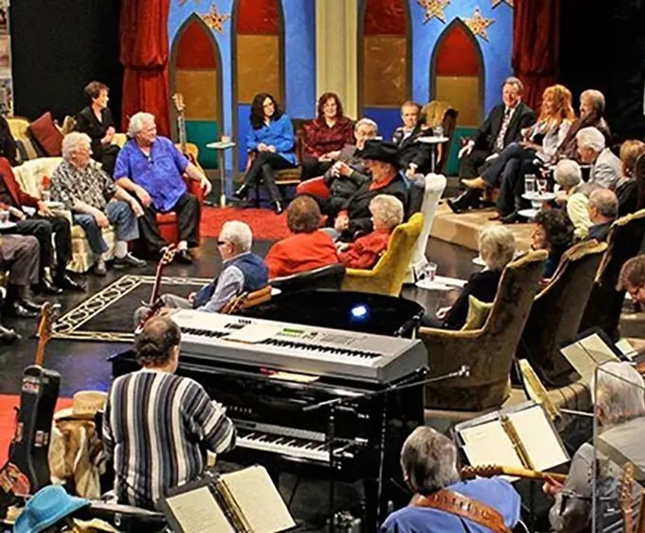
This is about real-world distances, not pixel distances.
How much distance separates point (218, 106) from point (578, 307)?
24.1ft

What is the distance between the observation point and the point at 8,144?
1105 cm

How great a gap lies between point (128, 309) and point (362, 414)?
162 inches

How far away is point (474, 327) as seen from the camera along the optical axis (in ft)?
22.7

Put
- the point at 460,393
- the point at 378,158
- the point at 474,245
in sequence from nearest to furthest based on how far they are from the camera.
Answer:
the point at 460,393 < the point at 378,158 < the point at 474,245

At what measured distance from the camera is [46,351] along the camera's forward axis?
8508 mm

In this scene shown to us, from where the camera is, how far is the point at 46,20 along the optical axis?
1301 centimetres

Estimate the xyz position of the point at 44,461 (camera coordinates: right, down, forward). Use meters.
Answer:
(-1.05, 0.74, 5.53)

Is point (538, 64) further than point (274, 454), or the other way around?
point (538, 64)

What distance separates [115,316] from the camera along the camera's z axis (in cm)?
927

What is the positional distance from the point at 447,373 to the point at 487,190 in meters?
5.36

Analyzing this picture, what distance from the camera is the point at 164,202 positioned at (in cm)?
1102

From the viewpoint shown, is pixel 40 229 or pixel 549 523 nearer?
pixel 549 523

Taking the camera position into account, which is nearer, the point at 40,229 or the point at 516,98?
the point at 40,229

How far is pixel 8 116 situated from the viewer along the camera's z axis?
1248 centimetres

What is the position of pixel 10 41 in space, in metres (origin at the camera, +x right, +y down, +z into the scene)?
(-2.72, -1.96, 12.76)

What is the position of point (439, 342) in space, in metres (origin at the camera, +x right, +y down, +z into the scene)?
(0.55, 0.35, 6.82)

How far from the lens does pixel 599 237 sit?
810cm

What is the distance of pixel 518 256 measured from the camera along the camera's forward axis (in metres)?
7.14

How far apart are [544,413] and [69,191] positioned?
5.89 meters

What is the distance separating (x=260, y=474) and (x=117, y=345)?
4.16 m

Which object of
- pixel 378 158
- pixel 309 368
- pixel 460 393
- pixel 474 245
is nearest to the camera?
pixel 309 368

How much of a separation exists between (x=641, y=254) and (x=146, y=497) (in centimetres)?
334
